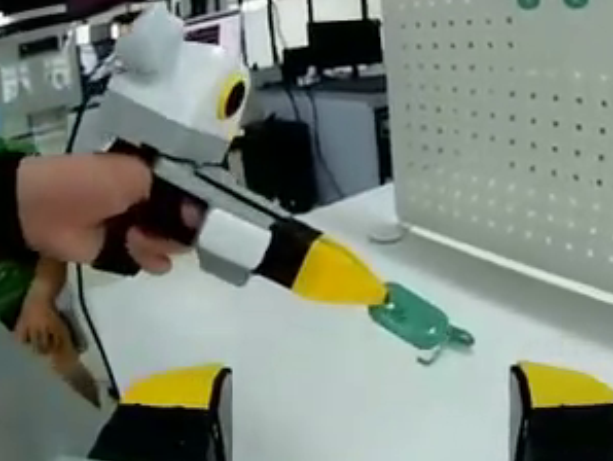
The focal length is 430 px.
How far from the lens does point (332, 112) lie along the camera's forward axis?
244.3cm

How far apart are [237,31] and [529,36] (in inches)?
22.66

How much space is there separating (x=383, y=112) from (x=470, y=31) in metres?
1.90

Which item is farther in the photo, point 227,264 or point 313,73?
point 313,73

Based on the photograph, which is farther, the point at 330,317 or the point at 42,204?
the point at 330,317

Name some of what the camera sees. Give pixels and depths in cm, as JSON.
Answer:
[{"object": "green hook assembly", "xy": [414, 317], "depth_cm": 22.1}]

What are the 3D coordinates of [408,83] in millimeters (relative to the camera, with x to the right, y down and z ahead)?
(126, -184, 512)

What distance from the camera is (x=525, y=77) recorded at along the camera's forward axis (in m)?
0.37

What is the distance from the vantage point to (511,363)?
13.19 inches

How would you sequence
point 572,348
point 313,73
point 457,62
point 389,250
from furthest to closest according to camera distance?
point 313,73, point 389,250, point 457,62, point 572,348

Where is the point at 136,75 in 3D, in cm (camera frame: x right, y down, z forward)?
(-9.3, -7.8, 20.9)

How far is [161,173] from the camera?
0.664 feet

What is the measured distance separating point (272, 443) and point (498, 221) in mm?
342

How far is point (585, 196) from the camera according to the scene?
0.36 m

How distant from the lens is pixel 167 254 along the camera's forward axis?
9.48 inches

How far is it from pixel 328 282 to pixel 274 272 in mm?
27

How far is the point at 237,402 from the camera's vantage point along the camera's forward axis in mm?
349

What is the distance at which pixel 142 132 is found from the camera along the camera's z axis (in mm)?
207
